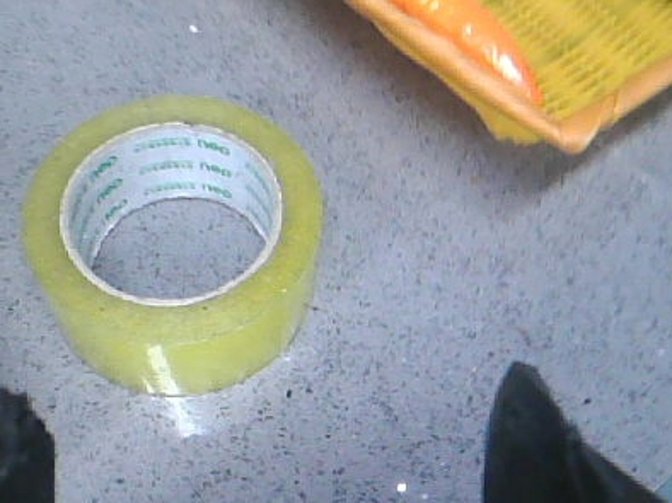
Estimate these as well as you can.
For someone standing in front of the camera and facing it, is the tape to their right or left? Right
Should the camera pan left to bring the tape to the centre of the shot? Yes
